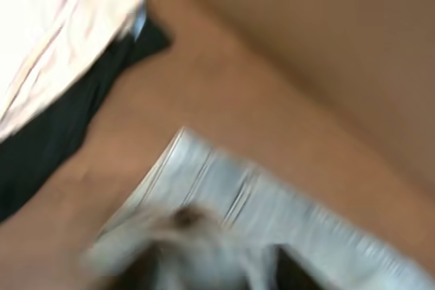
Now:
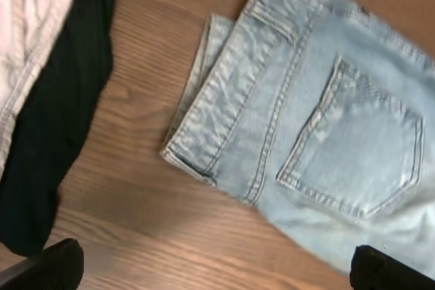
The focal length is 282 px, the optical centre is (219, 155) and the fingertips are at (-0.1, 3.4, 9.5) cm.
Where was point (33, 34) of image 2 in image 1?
[19, 104]
